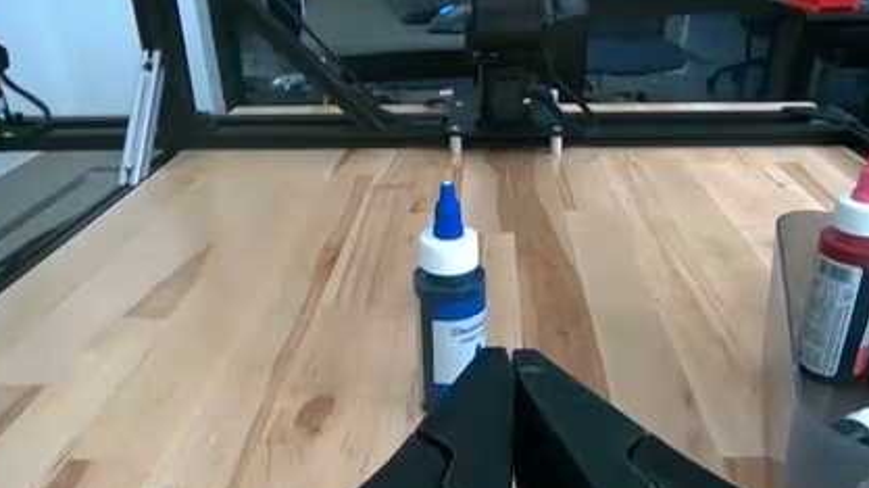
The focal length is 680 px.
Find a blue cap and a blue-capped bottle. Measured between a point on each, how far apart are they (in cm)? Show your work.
Blue cap: at (447, 228), depth ~ 30.6 cm
Blue-capped bottle: at (447, 278), depth ~ 30.8 cm
Offset in the image plane ~ 2.3 cm
Depth offset = 30.8 - 30.6 = 0.2 cm
Total distance = sqrt(offset in the image plane**2 + depth offset**2) = sqrt(2.3**2 + 0.2**2) = 2.3 cm
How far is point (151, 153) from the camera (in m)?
0.69
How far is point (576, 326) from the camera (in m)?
0.42
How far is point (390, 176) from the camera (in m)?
0.67
